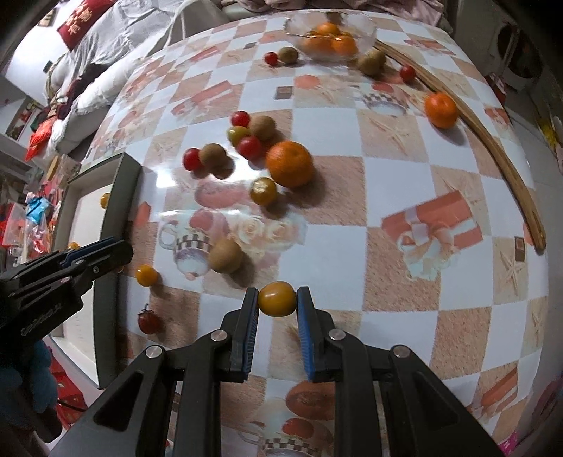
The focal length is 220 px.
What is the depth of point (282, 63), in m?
0.223
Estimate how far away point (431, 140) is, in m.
0.156
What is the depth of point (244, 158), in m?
0.197
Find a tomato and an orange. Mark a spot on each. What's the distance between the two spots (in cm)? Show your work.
Tomato: pixel (190, 159), depth ≈ 19.3 cm
Orange: pixel (290, 167), depth ≈ 15.2 cm
Difference across the image ≈ 10.0 cm
Depth difference = 19.3 - 15.2 = 4.1 cm
Straight-line distance = √(difference across the image² + depth difference²) = √(10.0² + 4.1²) = 10.8 cm
